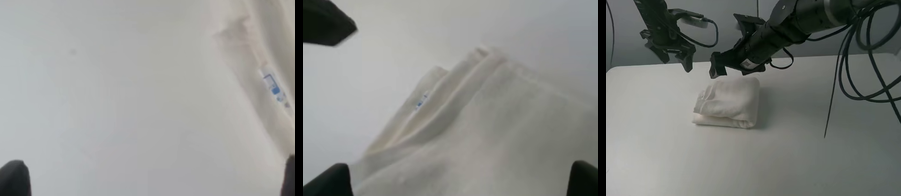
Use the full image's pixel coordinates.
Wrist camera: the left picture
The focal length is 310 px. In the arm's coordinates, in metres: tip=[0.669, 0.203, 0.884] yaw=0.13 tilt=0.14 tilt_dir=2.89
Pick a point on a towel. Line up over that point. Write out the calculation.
Towel: at (290, 20)
Spot straight below the gripper: (166, 53)
Gap right in the image ≈ 0.083 m
Gap up in the image ≈ 0.030 m
Image right, in the arm's axes = (cos(yaw), sin(yaw)) = (cos(0.13), sin(0.13)) = (0.992, 0.130)
Image up, in the arm's axes = (-sin(yaw), cos(yaw)) = (-0.130, 0.992)
Move = gap right · image right + gap up · image up = 0.083 · (0.992, 0.130) + 0.030 · (-0.130, 0.992) = (0.078, 0.041) m
Goal = tip + move = (0.669, 0.203) + (0.078, 0.041) = (0.747, 0.244) m
Distance to move = √(0.078² + 0.041²) = 0.088 m
Lined up before moving (within 0.02 m)? 0.088 ≥ 0.02, so no
